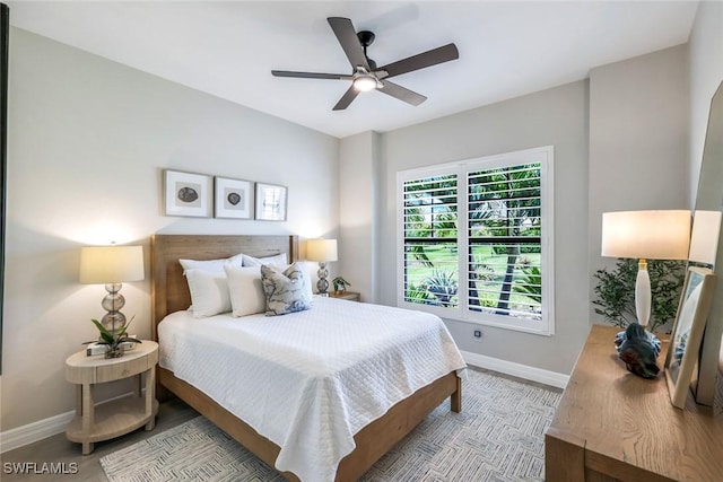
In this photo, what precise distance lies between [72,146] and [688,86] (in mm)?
4491

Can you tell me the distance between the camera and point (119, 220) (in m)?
2.60

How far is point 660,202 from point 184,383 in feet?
12.4

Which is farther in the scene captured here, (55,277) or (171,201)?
(171,201)

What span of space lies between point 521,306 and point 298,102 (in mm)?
3067

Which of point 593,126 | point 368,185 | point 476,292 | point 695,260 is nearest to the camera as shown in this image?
point 695,260

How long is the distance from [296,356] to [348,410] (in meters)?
0.38

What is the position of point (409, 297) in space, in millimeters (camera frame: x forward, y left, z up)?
(4023, -601, -707)

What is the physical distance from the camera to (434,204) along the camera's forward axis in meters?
3.79

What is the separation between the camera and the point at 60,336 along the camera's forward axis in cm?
232

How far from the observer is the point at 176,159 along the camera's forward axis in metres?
2.94

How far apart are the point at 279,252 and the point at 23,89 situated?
2353mm

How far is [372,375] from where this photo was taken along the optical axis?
5.82 ft

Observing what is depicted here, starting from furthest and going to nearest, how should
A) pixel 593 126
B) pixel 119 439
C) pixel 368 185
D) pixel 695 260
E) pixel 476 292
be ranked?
pixel 368 185 → pixel 476 292 → pixel 593 126 → pixel 119 439 → pixel 695 260

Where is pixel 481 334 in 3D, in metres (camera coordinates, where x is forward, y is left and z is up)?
(3.45, -1.29, -1.01)

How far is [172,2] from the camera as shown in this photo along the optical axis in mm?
1936

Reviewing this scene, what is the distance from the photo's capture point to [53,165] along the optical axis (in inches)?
90.7

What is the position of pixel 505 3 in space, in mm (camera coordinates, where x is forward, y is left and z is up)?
(1947, -873, 1438)

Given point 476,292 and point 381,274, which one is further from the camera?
point 381,274

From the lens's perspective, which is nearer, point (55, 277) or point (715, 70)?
point (715, 70)

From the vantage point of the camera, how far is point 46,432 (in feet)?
7.34

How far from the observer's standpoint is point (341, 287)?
14.0ft

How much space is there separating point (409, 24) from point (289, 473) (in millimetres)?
2712
